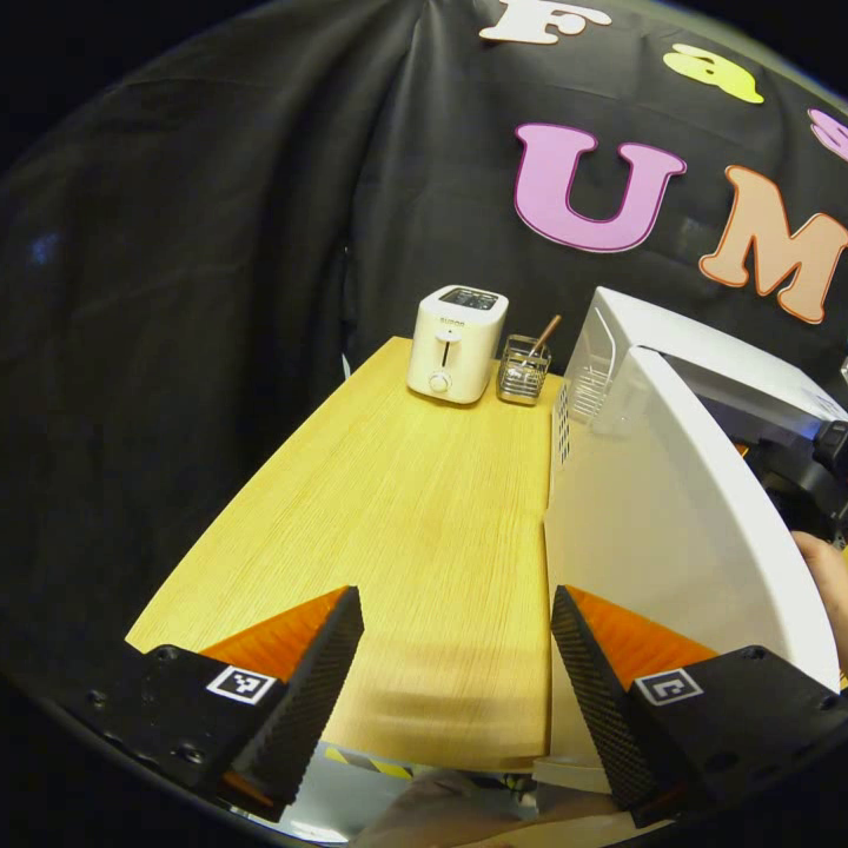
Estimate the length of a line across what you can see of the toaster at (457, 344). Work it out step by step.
Actual span ≈ 12.3 cm
Opposite edges: (414, 335), (495, 353)
Span in the image = √((495 − 414)² + (353 − 335)²) = 83 px
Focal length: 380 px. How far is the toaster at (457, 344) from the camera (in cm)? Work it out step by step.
Distance = focal length × actual span / span in the image = 380 × 12.3 / 83 = 56.3 cm
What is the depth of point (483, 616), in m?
0.296
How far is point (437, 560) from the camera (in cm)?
34.0
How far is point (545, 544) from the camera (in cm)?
38.1
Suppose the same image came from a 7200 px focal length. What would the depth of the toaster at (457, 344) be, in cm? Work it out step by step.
Distance = focal length × actual span / span in the image = 7200 × 12.3 / 83 = 1067.0 cm
